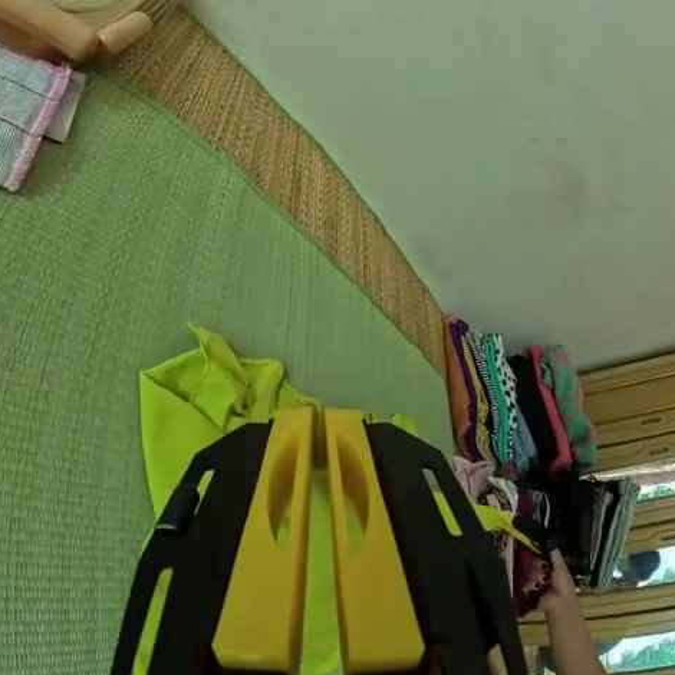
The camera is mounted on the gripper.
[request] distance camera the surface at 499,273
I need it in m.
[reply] 1.299
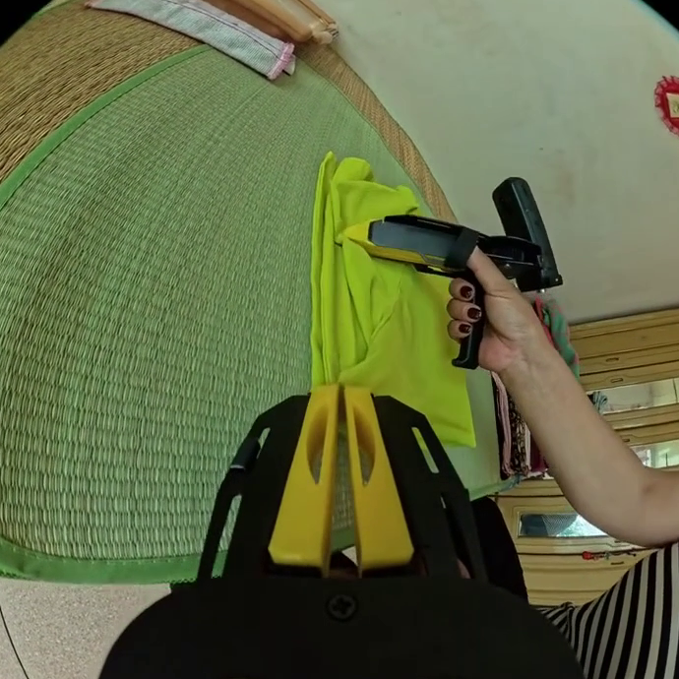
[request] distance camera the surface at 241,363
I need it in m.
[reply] 0.187
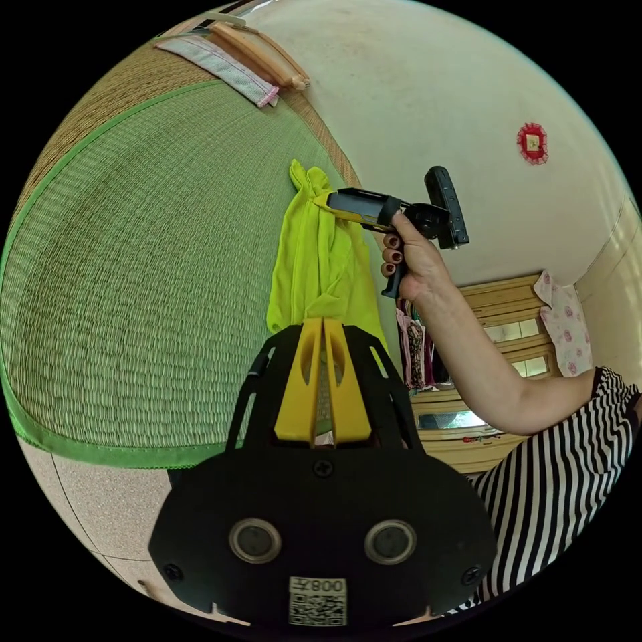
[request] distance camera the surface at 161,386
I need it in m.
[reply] 0.097
